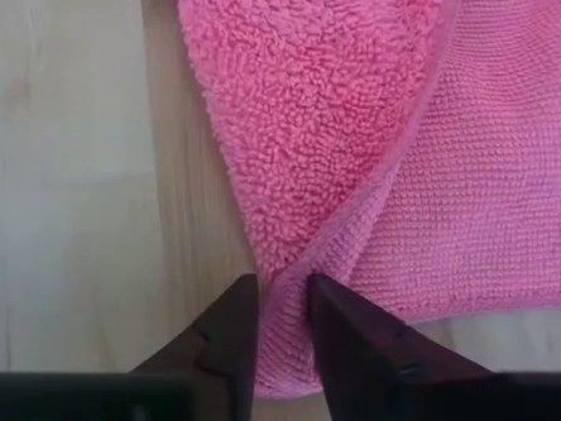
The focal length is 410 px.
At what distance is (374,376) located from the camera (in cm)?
6.4

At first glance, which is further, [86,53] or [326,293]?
[86,53]

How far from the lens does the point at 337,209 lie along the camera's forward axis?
0.114 m

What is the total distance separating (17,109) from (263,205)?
78 mm

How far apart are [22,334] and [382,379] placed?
0.095 metres

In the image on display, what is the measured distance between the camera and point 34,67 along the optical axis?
118 millimetres

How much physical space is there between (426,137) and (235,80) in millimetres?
57

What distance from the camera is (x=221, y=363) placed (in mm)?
60

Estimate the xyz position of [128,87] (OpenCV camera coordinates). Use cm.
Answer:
(-4.6, -3.7, 12.0)

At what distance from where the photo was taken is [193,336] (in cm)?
6.8

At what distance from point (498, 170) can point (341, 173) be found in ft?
0.148

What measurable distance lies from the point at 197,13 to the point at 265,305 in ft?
0.282

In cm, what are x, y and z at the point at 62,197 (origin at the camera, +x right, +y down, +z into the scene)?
(-6.2, -0.4, 11.2)

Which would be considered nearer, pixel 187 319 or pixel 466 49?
pixel 187 319

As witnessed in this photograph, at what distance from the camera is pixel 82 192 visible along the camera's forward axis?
113mm

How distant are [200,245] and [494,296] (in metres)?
0.084

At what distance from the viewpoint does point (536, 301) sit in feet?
0.397

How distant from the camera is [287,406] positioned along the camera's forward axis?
10.9 cm

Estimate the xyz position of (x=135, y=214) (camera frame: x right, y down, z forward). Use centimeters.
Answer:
(-4.1, 0.1, 11.3)

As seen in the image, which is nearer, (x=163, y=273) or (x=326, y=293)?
(x=326, y=293)

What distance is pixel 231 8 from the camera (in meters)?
0.121
